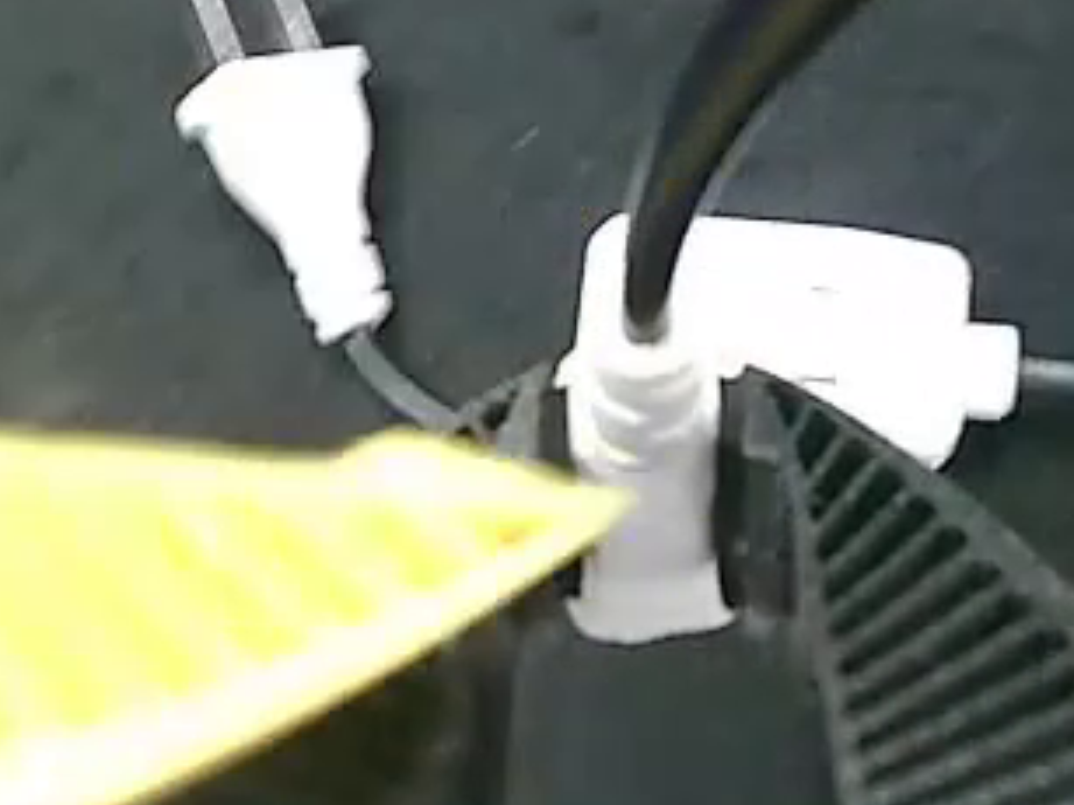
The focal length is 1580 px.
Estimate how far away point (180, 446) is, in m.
0.219
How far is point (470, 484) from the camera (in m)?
0.080
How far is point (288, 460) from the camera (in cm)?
21.8
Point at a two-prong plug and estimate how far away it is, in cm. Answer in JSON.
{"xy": [281, 120], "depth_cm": 22.3}
